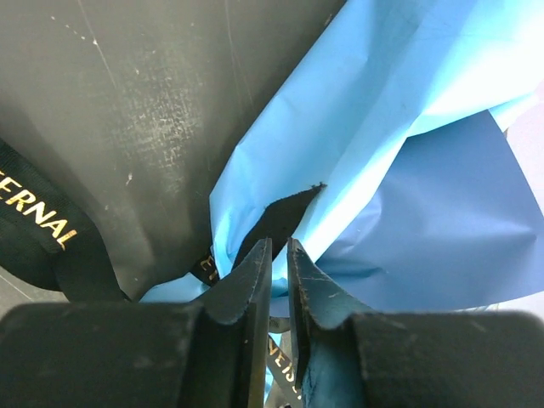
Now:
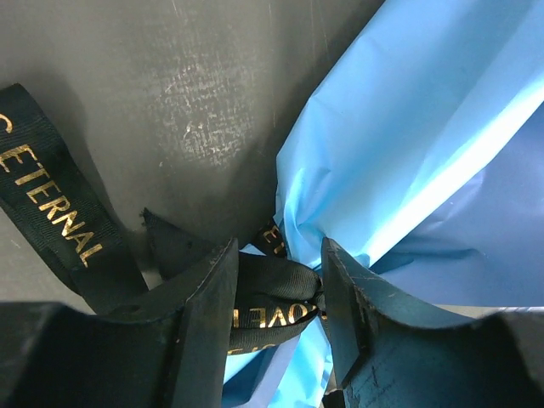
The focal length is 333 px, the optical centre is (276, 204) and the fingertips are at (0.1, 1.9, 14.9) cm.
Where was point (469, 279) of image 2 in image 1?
[377, 293]
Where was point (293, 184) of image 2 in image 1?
[224, 219]
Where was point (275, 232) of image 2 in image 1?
[210, 261]
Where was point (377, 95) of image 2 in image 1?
[288, 145]
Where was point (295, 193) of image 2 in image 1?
[225, 227]
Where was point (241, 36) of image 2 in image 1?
[174, 99]
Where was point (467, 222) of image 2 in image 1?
[372, 245]
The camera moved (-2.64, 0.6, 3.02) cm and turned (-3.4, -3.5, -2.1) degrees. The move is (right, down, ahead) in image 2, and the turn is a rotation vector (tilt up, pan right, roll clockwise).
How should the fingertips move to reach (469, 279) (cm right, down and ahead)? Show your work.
In image 1: (377, 293)
Lens distortion: small
Without the rotation = (377, 293) rotated by (3.4, 3.5, 2.1) degrees = (395, 278)
Disparity in x = 395 - 469 = -74 px
Pixels from centre = 395 - 276 = 119 px
Depth = (focal length * move right - pixels from centre * move ahead) / disparity = (333 * (-2.64) - 119 * 3.02) / (-74) = (-879.12 - 359.38) / (-74) = -1238.5 / (-74) = 16.7 cm
Right of the camera ~ 9.8 cm
Down from the camera ~ 3.8 cm
Offset = (right, down, depth) - fingertips = (9.8, 3.8, 16.7) - (0.1, 1.9, 14.9) = (9.7, 1.9, 1.8) cm
Between the fingers? no
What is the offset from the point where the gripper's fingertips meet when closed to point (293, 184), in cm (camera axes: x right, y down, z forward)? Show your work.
In image 1: (224, 219)
Lens distortion: small
Without the rotation = (224, 219) rotated by (3.4, 3.5, 2.1) degrees = (245, 198)
Disparity in x = 245 - 293 = -48 px
Pixels from centre = 245 - 276 = -31 px
Depth = (focal length * move right - pixels from centre * move ahead) / disparity = (333 * (-2.64) - (-31) * 3.02) / (-48) = (-879.12 - (-93.62)) / (-48) = -785.5 / (-48) = 16.4 cm
Right of the camera = (x - centre x) * depth / focal length = (293 - 276) * 16.4 / 333 = 0.8 cm
Down from the camera = (y - centre y) * depth / focal length = (184 - 204) * 16.4 / 333 = -1.0 cm
Offset = (right, down, depth) - fingertips = (0.8, -1.0, 16.4) - (0.1, 1.9, 14.9) = (0.7, -2.9, 1.5) cm
Between the fingers? no
